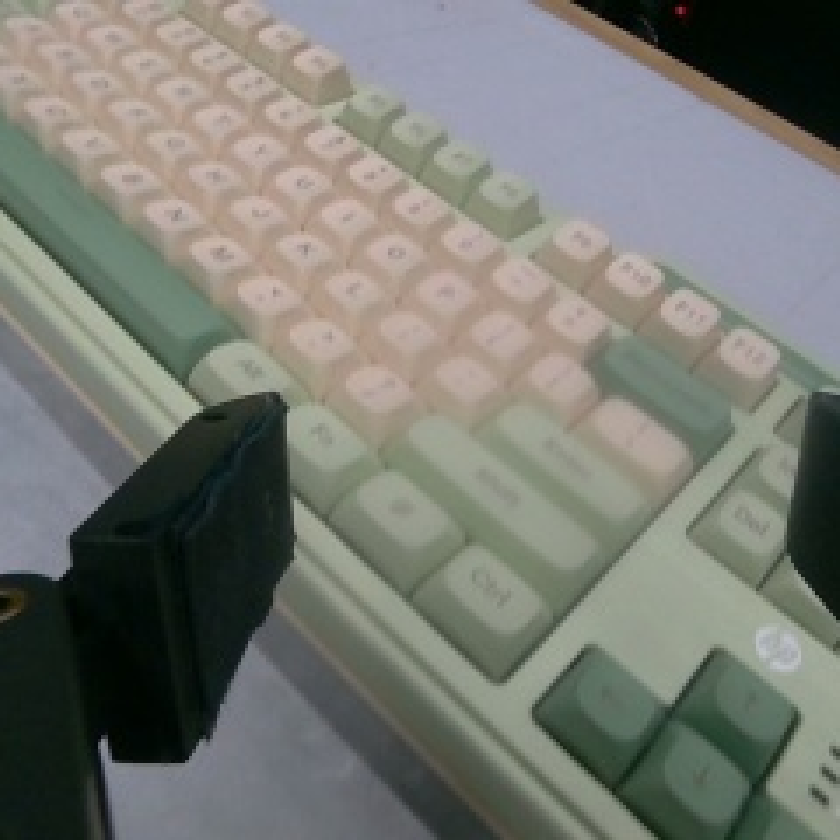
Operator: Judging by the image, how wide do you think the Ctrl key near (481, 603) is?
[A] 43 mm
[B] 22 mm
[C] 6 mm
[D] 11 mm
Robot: B
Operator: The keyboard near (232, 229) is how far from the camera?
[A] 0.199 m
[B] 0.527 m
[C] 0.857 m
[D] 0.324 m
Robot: A
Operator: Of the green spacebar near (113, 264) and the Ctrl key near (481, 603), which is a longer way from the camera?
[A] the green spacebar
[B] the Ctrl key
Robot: A
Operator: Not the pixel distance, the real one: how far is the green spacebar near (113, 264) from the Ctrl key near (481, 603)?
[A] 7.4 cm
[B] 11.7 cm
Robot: B
